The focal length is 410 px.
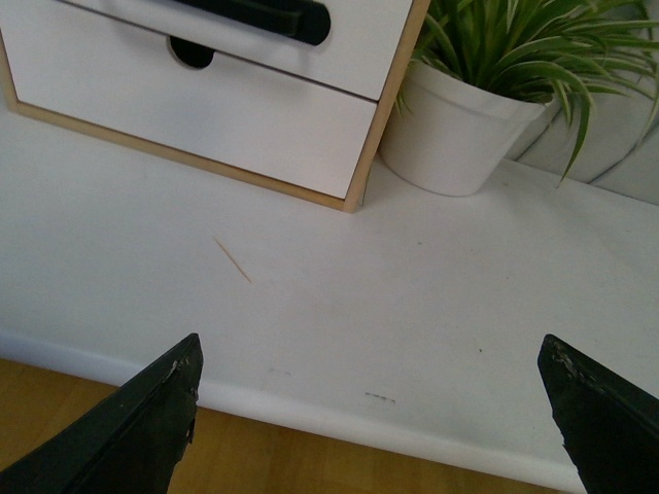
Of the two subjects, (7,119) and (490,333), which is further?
(7,119)

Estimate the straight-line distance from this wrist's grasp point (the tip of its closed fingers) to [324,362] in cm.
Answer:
18.5

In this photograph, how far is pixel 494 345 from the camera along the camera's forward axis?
329 millimetres

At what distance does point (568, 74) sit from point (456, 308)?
0.21 meters

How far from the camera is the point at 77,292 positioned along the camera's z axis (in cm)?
27.2

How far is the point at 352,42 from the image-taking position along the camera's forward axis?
306 mm

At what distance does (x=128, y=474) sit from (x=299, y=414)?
189 mm

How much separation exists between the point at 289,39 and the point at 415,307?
233 millimetres

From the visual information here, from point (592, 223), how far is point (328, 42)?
0.43 m

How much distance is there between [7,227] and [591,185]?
0.73 m

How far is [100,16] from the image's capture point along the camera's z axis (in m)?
0.32

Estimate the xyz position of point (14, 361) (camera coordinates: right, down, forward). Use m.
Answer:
(-0.186, 0.065, 0.240)

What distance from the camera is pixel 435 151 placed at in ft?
1.49

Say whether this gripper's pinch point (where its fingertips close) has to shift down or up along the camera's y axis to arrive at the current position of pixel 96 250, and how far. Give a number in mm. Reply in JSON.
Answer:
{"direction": "up", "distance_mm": 24}

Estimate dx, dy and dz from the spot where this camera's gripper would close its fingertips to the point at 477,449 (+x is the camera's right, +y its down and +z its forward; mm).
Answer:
(85, 102, 156)

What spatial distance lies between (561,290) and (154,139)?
42.8 centimetres

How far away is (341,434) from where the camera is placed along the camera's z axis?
0.818 ft

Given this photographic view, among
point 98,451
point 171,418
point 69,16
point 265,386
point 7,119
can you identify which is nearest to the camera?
point 98,451

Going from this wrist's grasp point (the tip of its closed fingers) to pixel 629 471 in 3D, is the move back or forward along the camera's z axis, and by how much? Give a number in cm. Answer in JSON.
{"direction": "back", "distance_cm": 2.6}

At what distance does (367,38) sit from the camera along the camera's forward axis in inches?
11.92

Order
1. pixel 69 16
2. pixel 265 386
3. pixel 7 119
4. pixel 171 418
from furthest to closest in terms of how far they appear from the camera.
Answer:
pixel 7 119
pixel 69 16
pixel 265 386
pixel 171 418

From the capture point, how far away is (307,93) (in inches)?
13.30

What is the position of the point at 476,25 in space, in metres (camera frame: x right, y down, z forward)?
(0.146, -0.226, 0.404)

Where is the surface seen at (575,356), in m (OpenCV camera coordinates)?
(0.053, 0.023, 0.089)

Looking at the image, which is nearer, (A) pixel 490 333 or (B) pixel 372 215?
(A) pixel 490 333

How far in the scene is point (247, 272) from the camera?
12.76 inches

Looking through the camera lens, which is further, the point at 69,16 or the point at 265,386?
the point at 69,16
